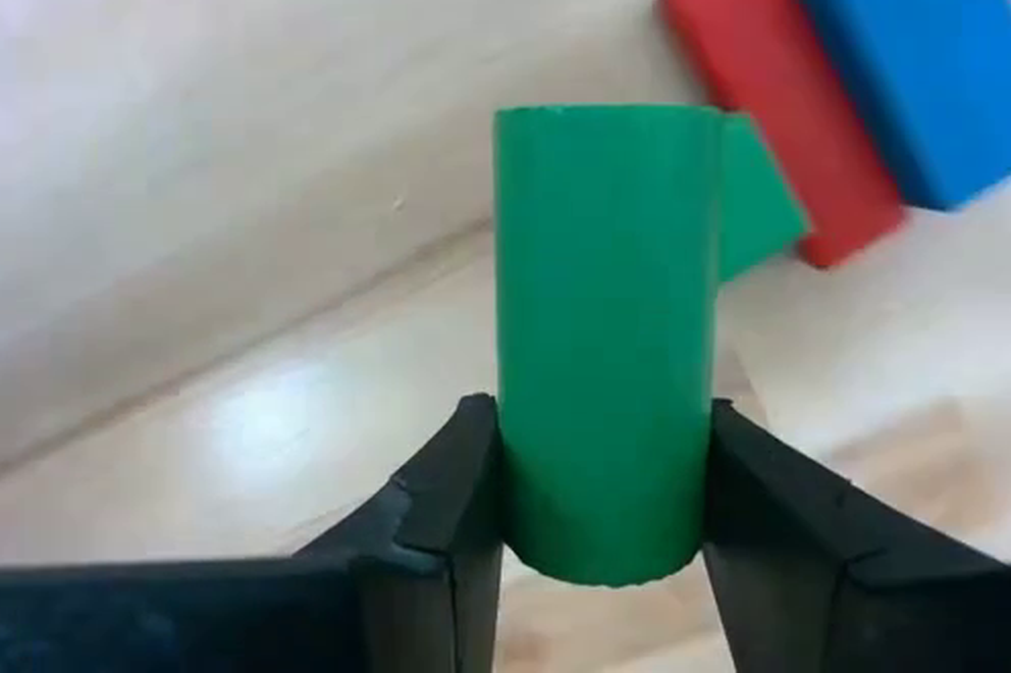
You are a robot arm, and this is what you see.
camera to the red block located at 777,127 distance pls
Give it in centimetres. Looks like 14.7 centimetres.
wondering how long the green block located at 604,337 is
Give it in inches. I'd say 2.3 inches.
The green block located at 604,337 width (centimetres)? Looks like 2.7 centimetres.
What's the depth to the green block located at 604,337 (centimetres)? 7.8 centimetres.
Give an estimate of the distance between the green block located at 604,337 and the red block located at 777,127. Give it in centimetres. Just about 9.4 centimetres.
